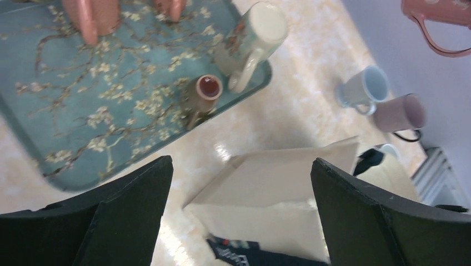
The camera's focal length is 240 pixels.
Question: Work out the vector from the gripper's fingertips to the mug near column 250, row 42, giving x, y, z in cm along the camera axes x right, y down, z forward.
Answer: (1.8, -16.6, 23.9)

